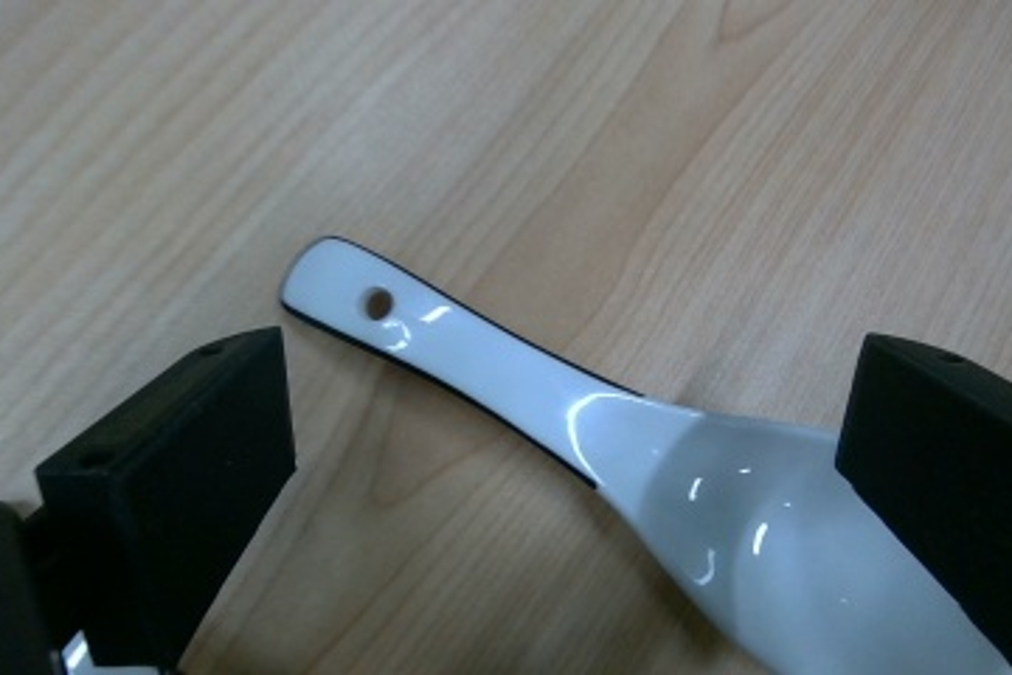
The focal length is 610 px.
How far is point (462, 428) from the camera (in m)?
0.117
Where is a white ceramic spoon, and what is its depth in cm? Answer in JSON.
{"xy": [754, 524], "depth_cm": 9.7}
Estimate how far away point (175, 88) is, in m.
0.128
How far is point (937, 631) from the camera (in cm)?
9.4
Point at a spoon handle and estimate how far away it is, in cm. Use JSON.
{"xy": [349, 291], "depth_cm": 11.7}
